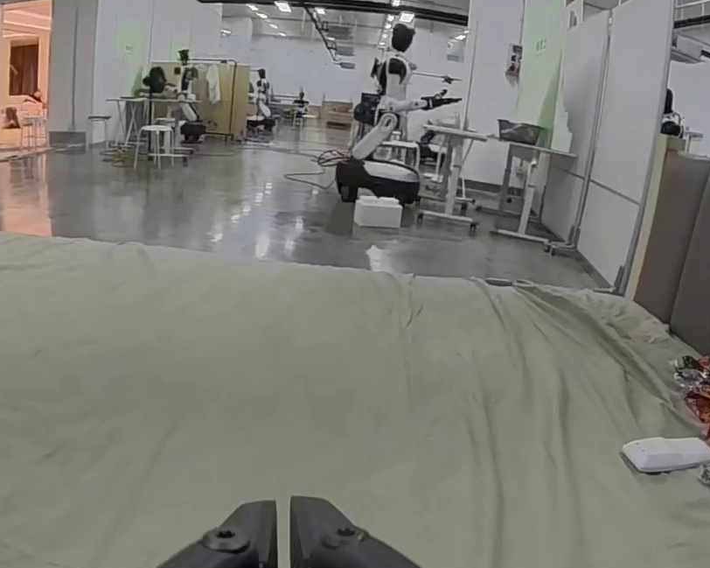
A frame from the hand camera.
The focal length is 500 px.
Between point x=375, y=190 and point x=699, y=354, which is at greater depth?
[A] point x=375, y=190
[B] point x=699, y=354
Answer: [A]
Between point x=266, y=105 and point x=643, y=272, which is at greater depth?
[A] point x=266, y=105
[B] point x=643, y=272
Answer: [A]
Between point x=510, y=134 and point x=685, y=199, which is at greater depth?
[A] point x=685, y=199
[B] point x=510, y=134
Answer: [B]
From where this photo was taken, how far away is point x=56, y=46?
[A] 34.6ft
[B] 65.6ft
[C] 18.3ft
[D] 124.1ft
Answer: [C]
Please estimate how far point x=266, y=105 lies from point x=685, y=199.
[A] 11.1ft
[B] 20.6ft
Answer: [B]
How much distance lies between point x=699, y=354 and point x=56, y=46, point to point?
[A] 24.9ft
[B] 49.9ft
[C] 12.4ft
Answer: [A]
Please estimate how far point x=375, y=190 lies from point x=643, y=272.
[A] 3.7ft
[B] 10.0ft
[C] 16.5ft
[D] 6.1ft
Answer: [B]
